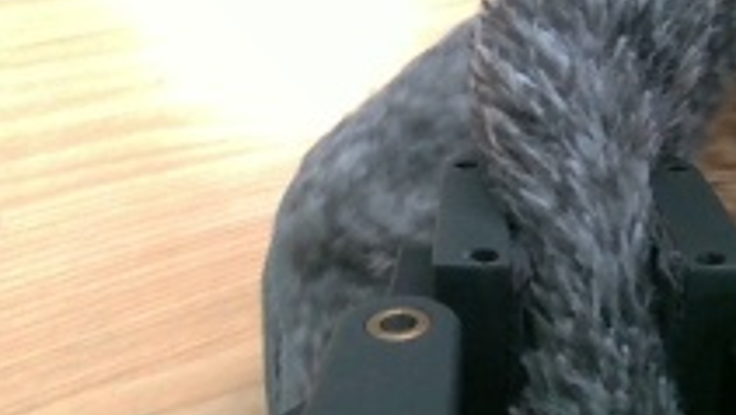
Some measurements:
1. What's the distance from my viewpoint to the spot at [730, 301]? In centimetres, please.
7.7 centimetres.
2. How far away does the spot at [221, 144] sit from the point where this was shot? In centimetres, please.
27.3 centimetres.
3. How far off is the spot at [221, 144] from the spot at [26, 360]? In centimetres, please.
9.3 centimetres.
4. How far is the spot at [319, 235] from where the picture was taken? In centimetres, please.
13.9 centimetres.
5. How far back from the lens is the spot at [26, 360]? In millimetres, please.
216 millimetres.
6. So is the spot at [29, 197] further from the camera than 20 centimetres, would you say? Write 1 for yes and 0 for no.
1
